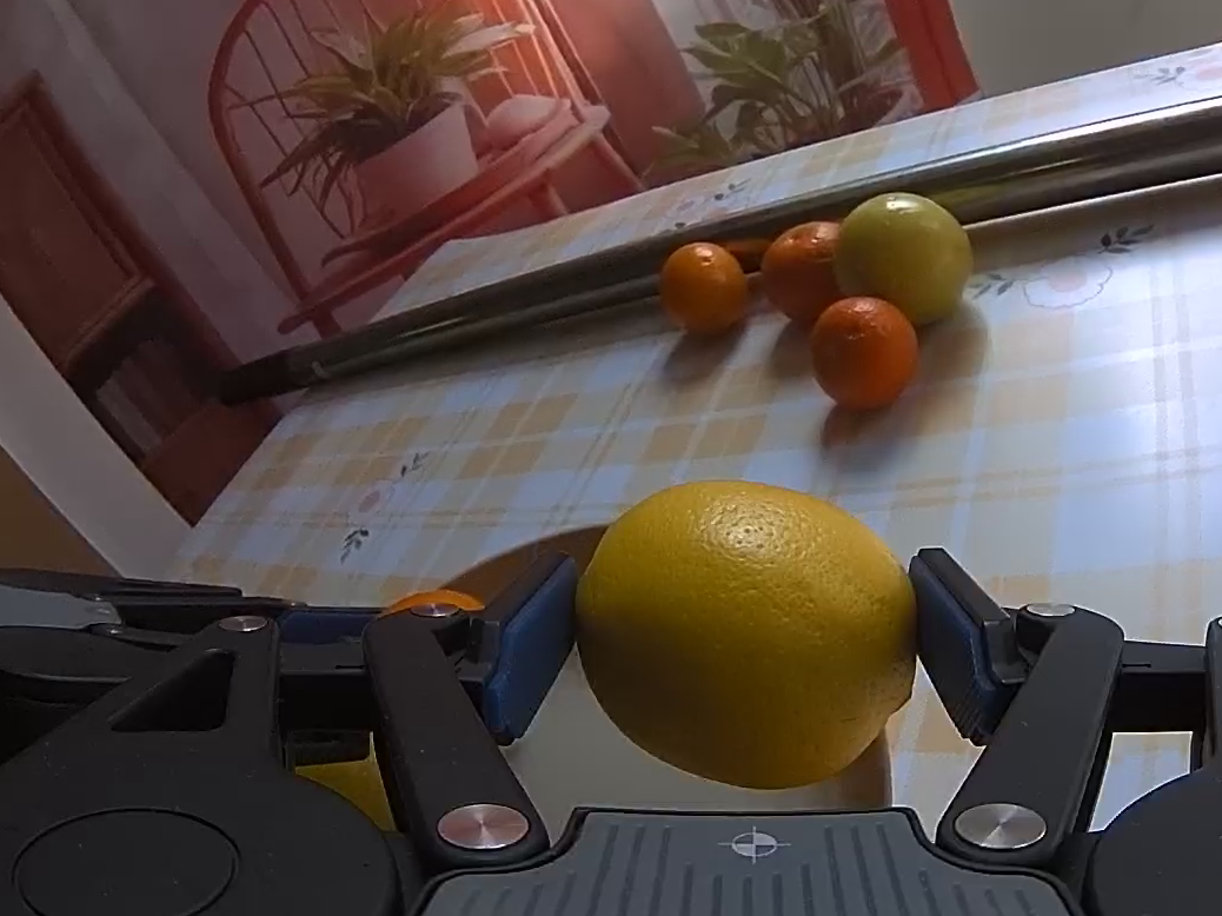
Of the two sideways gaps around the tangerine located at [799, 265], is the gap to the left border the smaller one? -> no
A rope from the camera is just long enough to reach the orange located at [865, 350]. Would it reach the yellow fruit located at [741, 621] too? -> yes
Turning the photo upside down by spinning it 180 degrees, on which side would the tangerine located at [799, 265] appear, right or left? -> left
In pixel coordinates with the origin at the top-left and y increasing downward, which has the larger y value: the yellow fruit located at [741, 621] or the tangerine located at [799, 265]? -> the yellow fruit
